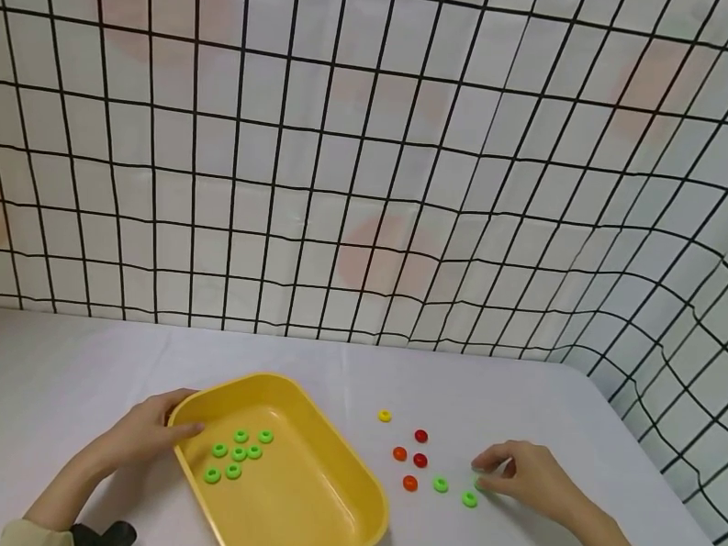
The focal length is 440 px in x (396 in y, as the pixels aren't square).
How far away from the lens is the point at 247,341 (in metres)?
0.695

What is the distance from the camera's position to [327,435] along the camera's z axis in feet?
1.680

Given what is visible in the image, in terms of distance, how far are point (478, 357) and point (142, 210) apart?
58.9cm

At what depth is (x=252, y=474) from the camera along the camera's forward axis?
501 millimetres

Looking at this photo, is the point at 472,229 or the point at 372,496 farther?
the point at 472,229

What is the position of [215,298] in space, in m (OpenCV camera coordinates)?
(-0.230, 0.044, 0.667)

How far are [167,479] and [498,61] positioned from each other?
63.6 centimetres

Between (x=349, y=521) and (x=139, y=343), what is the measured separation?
0.388 m

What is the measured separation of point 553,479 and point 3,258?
0.759 m

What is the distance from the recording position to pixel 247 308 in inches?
26.99

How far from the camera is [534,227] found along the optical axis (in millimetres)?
651

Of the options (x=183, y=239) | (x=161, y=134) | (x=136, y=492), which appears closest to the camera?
(x=136, y=492)

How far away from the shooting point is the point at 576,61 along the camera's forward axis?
20.65 inches

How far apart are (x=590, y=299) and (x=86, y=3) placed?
0.814 m

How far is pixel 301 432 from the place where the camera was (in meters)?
0.544

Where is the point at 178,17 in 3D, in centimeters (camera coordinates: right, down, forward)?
(-20.2, -30.9, 45.4)

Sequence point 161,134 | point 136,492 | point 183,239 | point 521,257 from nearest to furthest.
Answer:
point 136,492 < point 161,134 < point 183,239 < point 521,257

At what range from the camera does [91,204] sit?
1.831 feet

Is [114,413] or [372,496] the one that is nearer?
[372,496]

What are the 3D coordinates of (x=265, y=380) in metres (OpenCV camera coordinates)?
(-0.123, 0.149, 0.549)

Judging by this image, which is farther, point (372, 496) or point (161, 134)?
point (161, 134)

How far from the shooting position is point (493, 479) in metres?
0.531

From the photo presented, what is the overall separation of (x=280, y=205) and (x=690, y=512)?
67.1 centimetres
